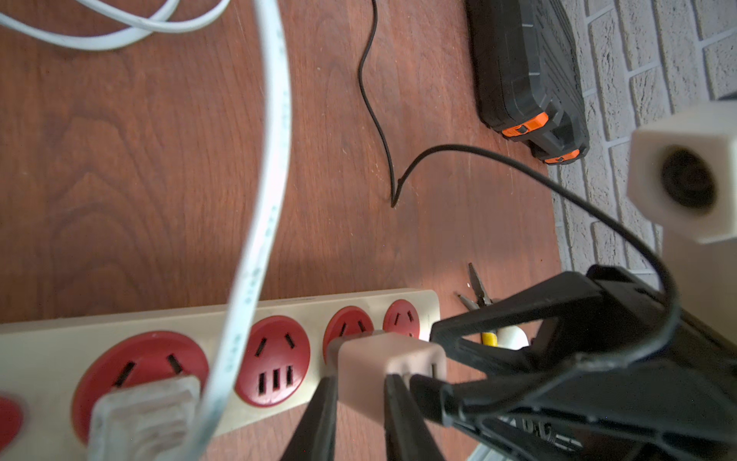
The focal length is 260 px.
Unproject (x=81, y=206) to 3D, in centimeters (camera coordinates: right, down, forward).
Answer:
(-11.0, -1.1, 10.0)

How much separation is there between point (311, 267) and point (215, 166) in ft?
0.241

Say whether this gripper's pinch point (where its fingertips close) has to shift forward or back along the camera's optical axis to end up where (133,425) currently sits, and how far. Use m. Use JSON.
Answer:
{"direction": "back", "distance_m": 0.021}

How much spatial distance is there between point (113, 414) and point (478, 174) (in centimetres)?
36.6

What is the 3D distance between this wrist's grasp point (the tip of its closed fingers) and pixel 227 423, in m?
0.058

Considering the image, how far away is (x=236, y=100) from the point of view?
0.466 feet

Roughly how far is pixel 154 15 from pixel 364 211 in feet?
0.484

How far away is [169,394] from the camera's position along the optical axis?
0.085 m

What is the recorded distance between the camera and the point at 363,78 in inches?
8.30

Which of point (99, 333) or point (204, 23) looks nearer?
point (99, 333)

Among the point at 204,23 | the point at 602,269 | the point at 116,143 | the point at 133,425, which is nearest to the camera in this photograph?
the point at 133,425

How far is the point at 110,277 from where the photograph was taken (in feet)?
0.339

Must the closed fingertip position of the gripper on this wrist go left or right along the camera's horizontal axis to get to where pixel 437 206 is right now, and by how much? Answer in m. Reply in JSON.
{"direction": "right", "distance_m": 0.075}

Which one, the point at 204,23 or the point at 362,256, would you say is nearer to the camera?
the point at 204,23

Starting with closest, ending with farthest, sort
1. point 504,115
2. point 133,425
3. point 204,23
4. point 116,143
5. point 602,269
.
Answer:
point 133,425 → point 116,143 → point 204,23 → point 602,269 → point 504,115

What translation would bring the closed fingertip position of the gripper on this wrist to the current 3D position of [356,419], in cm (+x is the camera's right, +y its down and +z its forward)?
(-0.5, 6.4, 7.7)

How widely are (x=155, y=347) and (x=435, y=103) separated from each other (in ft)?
0.991

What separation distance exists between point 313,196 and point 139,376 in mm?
115

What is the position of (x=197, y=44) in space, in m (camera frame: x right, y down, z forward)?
(-0.085, -0.092, 0.132)

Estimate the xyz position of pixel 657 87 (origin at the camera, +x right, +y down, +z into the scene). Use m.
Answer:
(0.558, -0.265, 0.488)

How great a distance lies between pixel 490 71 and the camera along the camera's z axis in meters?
0.334

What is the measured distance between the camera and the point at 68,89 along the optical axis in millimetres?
101

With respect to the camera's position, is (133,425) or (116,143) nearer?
(133,425)

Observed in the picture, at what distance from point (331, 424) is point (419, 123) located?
249 millimetres

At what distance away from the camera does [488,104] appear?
1.120 ft

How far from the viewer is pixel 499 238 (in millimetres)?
363

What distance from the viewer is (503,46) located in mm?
321
